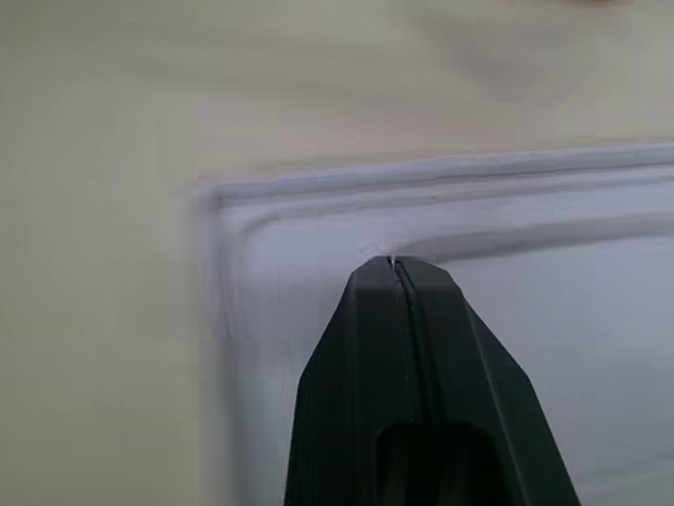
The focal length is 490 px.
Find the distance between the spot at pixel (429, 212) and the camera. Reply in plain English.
The distance between the camera and the spot at pixel (429, 212) comes out to 12.0 centimeters.

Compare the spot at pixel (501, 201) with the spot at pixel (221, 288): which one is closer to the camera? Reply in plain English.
Of the spot at pixel (221, 288) and the spot at pixel (501, 201), the one nearer the lens is the spot at pixel (221, 288).

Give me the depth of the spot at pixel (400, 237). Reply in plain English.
The range from the camera to the spot at pixel (400, 237) is 11.6 centimeters.

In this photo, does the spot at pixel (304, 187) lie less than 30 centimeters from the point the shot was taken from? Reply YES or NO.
YES

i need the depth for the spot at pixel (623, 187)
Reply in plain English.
The photo places the spot at pixel (623, 187) at a depth of 13.2 centimeters.

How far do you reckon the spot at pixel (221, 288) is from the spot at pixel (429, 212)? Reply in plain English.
A string stretched from the spot at pixel (221, 288) to the spot at pixel (429, 212) would measure 5.3 centimeters.

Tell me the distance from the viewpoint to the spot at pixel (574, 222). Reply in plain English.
The spot at pixel (574, 222) has a depth from the camera of 12.3 centimeters.

